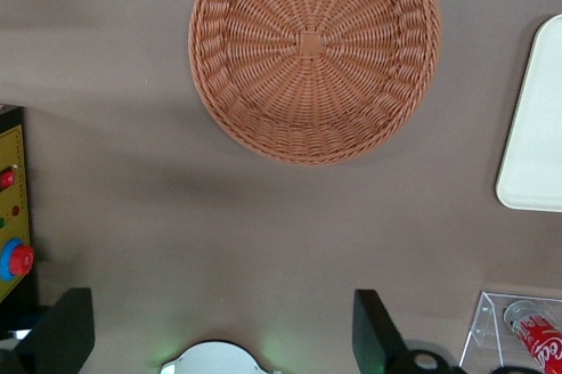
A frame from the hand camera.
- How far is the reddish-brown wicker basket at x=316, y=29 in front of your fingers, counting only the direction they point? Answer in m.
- 0.414 m in the pointing direction.
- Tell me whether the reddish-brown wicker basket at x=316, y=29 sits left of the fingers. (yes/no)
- No.
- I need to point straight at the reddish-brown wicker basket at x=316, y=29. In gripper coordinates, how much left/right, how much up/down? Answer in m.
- It's 0.085 m right and 0.141 m up in the gripper's frame.
